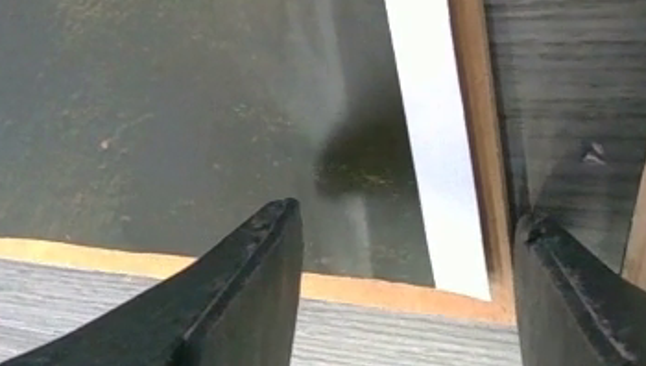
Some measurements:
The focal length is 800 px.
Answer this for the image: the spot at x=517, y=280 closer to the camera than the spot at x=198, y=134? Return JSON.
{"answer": true}

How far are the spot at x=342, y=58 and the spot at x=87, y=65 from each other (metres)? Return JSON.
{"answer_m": 0.060}

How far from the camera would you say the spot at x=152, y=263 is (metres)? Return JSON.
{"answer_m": 0.202}

